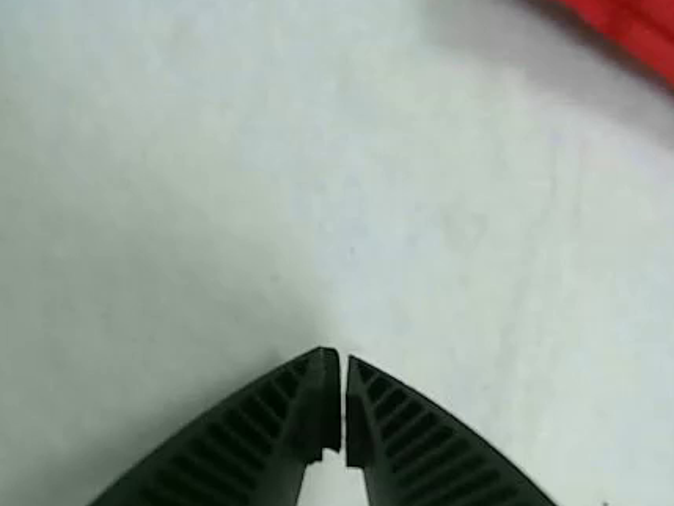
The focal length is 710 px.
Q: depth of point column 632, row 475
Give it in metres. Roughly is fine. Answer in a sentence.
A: In this image, the depth of point column 632, row 475 is roughly 0.14 m.
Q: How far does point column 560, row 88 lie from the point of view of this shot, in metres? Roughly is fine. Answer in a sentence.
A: Relative to the camera, point column 560, row 88 sits at a depth of 0.14 m.
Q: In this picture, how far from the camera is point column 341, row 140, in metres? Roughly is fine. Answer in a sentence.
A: Point column 341, row 140 sits 0.13 m from the camera.
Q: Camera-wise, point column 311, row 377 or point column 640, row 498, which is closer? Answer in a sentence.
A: Point column 311, row 377 and point column 640, row 498 differ in depth, and the closer of them is point column 311, row 377.
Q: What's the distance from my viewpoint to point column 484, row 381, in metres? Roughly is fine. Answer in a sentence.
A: The depth of point column 484, row 381 is 0.13 m.
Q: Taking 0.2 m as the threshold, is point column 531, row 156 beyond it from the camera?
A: No
